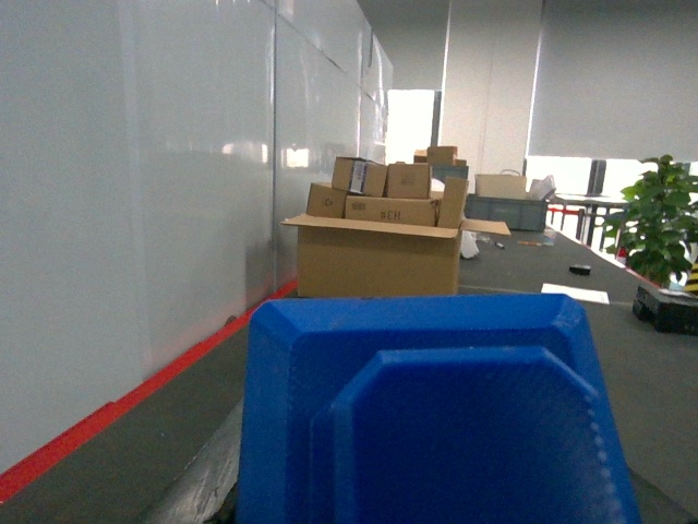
Depth to the cardboard box at column 408, row 179, please. A rough figure will do.
1.2 meters.
Check whether the cardboard box at column 408, row 179 measures more than 0.3 meters from side to side.
No.
